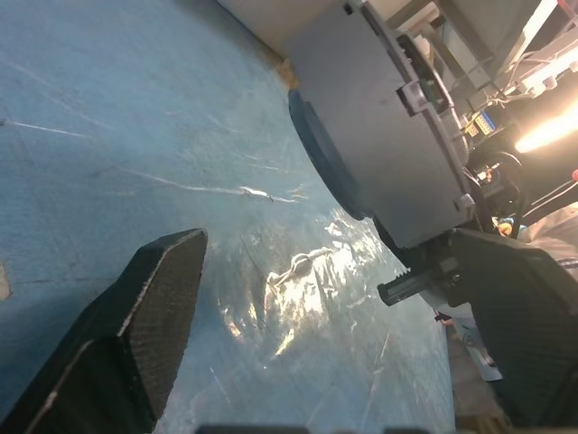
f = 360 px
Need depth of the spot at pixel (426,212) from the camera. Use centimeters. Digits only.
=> 11
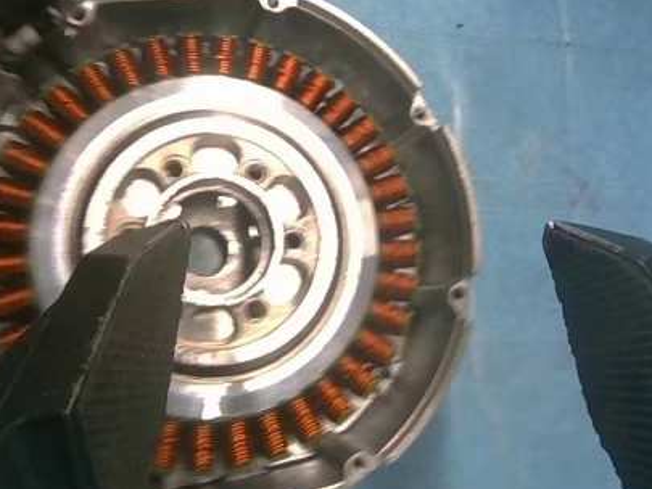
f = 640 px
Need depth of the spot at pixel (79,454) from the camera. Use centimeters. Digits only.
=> 6
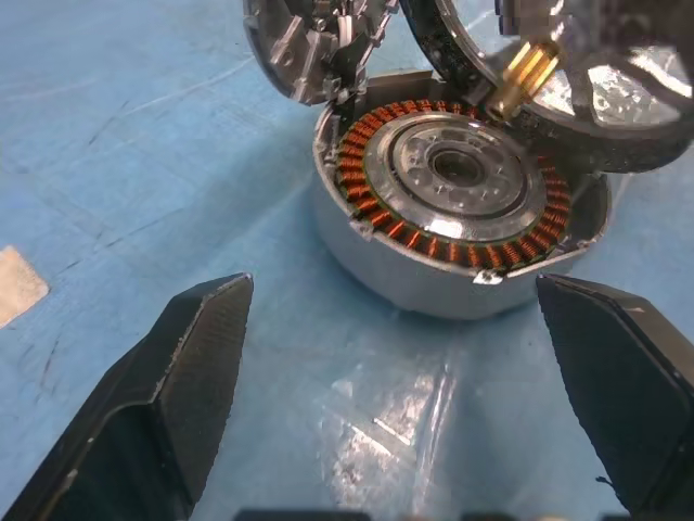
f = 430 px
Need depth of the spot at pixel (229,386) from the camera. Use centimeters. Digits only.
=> 9
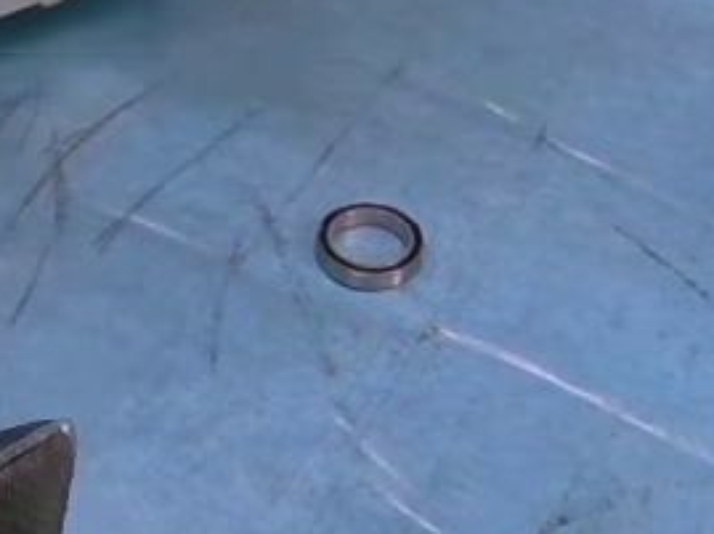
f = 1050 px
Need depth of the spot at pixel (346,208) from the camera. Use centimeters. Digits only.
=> 20
